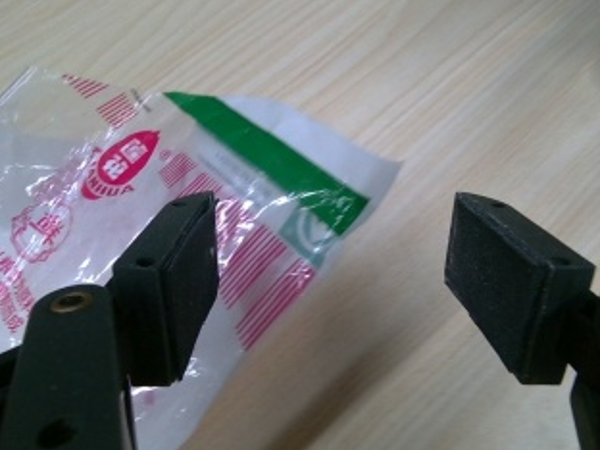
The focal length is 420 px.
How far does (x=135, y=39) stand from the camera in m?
0.22

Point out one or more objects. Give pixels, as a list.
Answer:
- crinkly seasoning packet (141,214)

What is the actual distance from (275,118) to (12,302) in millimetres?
93

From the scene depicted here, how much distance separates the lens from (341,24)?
0.659 ft

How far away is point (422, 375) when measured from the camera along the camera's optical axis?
0.13 m

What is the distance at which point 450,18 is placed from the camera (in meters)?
0.19

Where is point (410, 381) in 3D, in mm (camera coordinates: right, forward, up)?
(34, 127, -48)

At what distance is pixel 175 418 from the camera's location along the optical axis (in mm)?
101

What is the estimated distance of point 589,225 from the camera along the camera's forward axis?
0.462ft

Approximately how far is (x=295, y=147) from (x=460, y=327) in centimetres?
7.7

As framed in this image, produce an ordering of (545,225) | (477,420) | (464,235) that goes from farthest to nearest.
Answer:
(545,225), (477,420), (464,235)

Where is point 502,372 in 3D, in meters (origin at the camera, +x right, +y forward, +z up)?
(0.061, 0.125, -0.045)

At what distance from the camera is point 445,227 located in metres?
0.15

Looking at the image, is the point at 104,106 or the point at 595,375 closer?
the point at 595,375

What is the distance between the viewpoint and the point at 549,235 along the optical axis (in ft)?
0.26

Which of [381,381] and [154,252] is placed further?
[381,381]

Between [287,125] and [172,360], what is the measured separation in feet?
0.25

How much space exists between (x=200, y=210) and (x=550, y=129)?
5.61 inches
